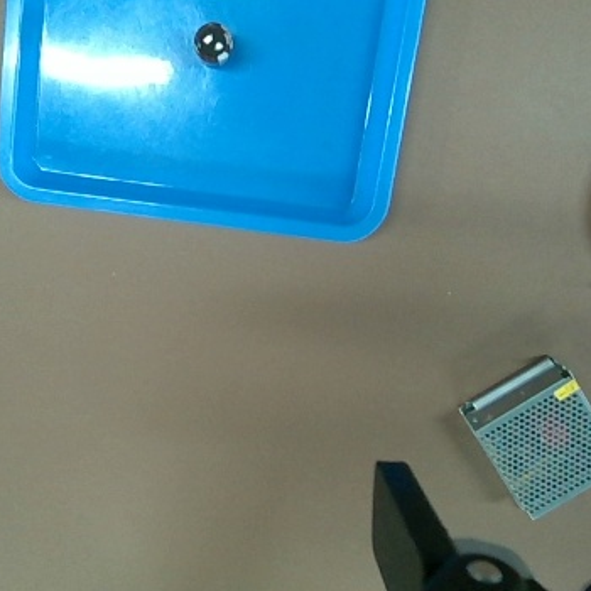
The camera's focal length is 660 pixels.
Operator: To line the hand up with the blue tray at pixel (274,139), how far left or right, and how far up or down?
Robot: Right by 56mm and up by 121mm
